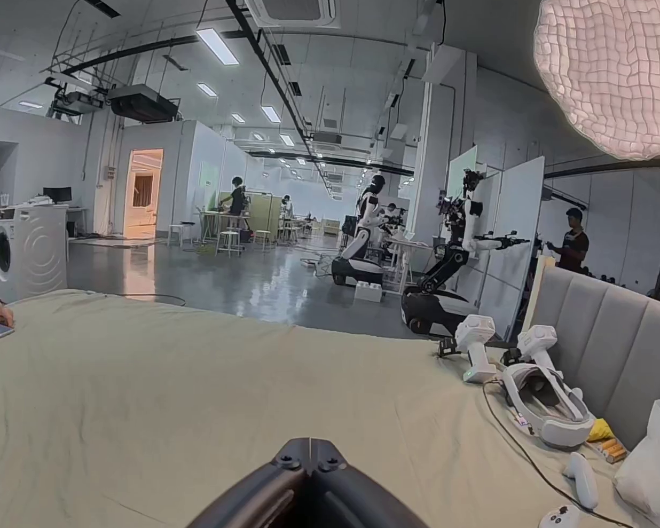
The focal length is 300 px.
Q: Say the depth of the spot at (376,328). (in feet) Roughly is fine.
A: 8 feet
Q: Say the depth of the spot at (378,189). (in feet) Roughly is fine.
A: 14 feet
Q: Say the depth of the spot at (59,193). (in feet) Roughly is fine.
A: 17 feet
